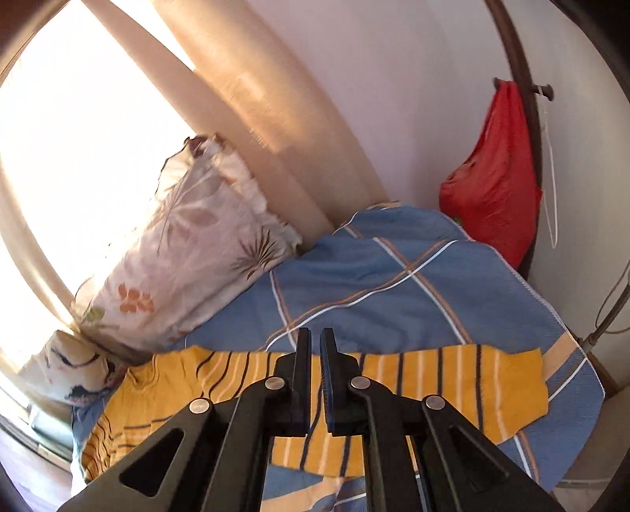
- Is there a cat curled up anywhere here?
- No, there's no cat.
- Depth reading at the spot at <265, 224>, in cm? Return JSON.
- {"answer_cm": 36.6}
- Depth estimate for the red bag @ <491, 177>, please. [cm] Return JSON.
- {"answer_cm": 32.7}
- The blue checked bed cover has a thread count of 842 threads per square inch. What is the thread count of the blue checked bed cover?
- Its thread count is 842 threads per square inch.
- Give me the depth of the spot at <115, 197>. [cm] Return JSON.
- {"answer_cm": 29.1}
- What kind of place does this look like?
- It looks like a bedroom, with a bed beside a bright, curtained window.
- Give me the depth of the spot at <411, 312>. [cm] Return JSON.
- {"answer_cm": 25.1}
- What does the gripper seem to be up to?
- It seems to be handling or folding a striped yellow garment that's spread out in front of it.
